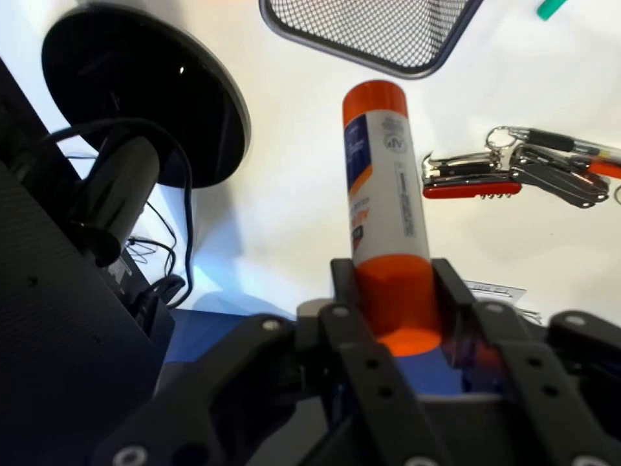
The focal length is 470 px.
Query: Tell me the distance from the viewpoint to the glue stick at <388, 181>. Use centimeters. Answer in JSON.
Result: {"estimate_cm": 16.9}
Query: Tell me how far into the scene the spot at <436, 408> sits, measured from the camera. Use centimeters. Answer in JSON.
Result: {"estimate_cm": 9.4}
Query: Say the depth of the spot at <183, 349>. Use centimeters. Answer in JSON.
Result: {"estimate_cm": 81.7}
Query: Where along the depth axis is the spot at <464, 225>, counting from the camera in centimeters? Answer in JSON.
Result: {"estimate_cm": 52.0}
Query: Depth to the spot at <381, 281>, please. Use centimeters. Answer in JSON.
Result: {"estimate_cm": 14.8}
Query: am i right that the spot at <400, 311> is further from camera than the spot at <276, 39>
Answer in JSON.
Result: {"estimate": false}
